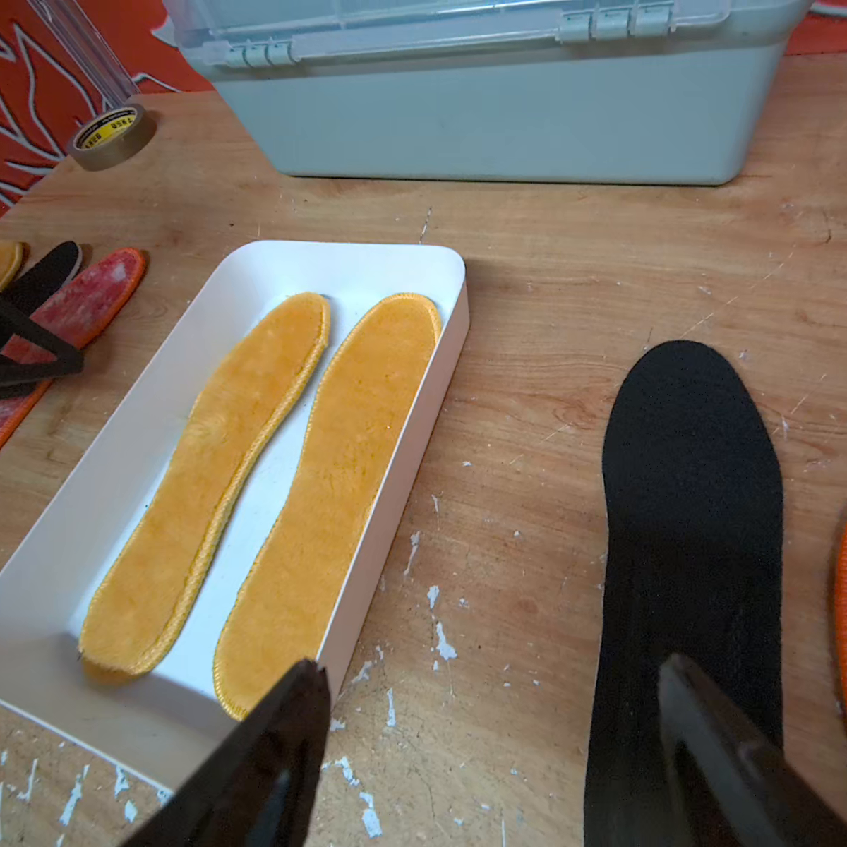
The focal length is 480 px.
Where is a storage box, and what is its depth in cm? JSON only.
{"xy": [417, 89], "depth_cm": 32.4}
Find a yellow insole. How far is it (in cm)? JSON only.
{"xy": [149, 589], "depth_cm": 24.9}
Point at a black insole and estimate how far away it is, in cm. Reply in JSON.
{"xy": [690, 460], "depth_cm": 23.4}
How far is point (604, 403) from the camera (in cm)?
26.6
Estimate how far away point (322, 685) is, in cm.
9.4
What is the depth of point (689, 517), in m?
0.220
